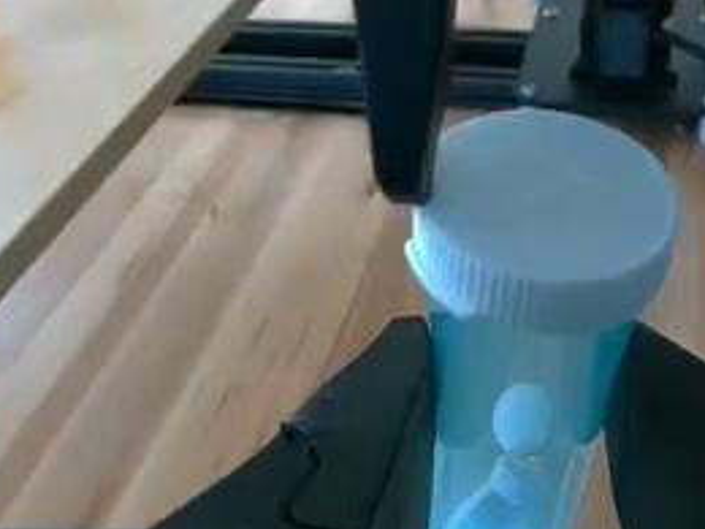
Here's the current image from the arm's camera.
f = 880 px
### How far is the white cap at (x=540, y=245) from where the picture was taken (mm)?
85

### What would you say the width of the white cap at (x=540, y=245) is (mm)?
24

